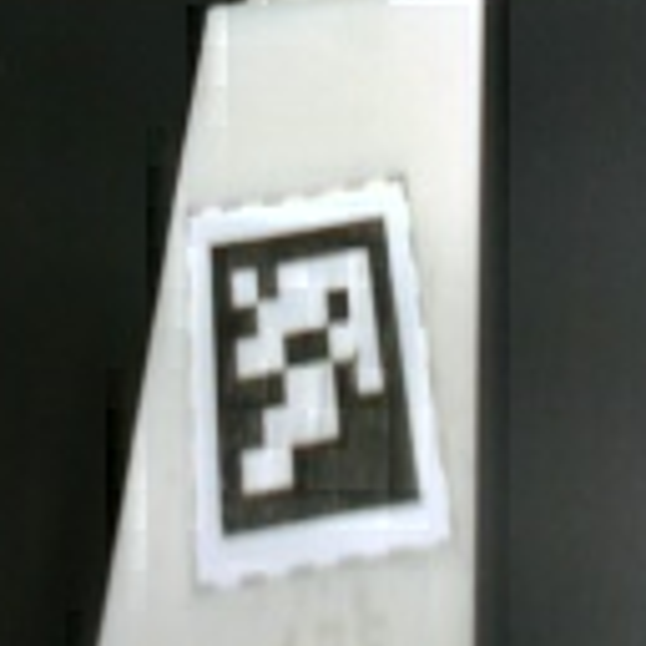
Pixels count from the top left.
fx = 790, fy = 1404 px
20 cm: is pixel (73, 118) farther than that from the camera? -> Nope.
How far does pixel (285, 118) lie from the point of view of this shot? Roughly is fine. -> 9 cm.
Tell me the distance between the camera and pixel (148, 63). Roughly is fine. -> 14 cm.
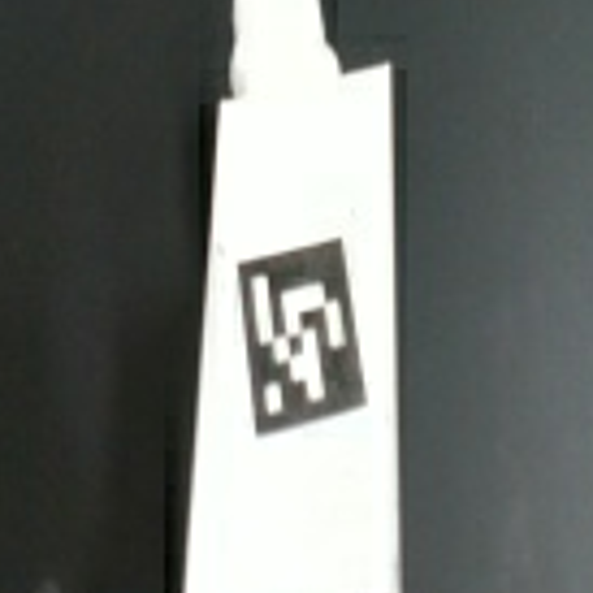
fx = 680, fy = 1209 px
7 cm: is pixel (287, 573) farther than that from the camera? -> Yep.
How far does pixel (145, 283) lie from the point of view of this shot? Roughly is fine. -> 16 cm.
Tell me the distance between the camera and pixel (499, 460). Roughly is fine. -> 15 cm.
